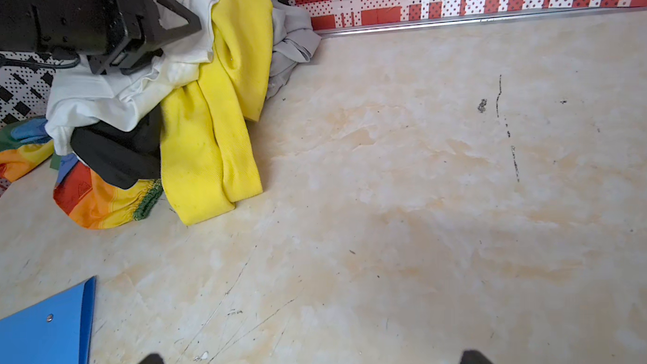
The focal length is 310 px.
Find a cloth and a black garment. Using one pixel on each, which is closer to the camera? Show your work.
Cloth: at (296, 42), depth: about 45.1 cm
Black garment: at (122, 155), depth: about 35.3 cm
Comparison: 35.3 < 45.1
Answer: black garment
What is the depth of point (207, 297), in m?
0.33
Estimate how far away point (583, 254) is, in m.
0.26
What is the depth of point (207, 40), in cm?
37.8
